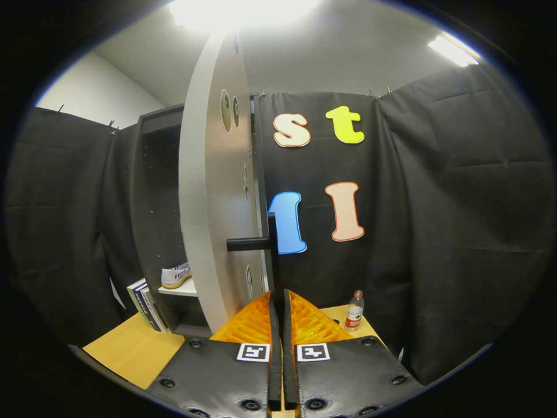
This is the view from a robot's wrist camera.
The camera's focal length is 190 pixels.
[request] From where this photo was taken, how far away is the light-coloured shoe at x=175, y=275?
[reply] 47.5 cm
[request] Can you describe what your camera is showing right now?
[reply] My gripper is in front of a dark cabinet with its pale door open, with black curtains and colourful cut-out characters behind it.
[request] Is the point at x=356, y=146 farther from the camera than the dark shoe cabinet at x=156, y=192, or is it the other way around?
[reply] The point at x=356, y=146
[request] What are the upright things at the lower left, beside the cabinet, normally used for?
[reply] Reading
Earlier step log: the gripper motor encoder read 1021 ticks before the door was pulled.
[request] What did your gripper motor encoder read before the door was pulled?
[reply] 1021 ticks
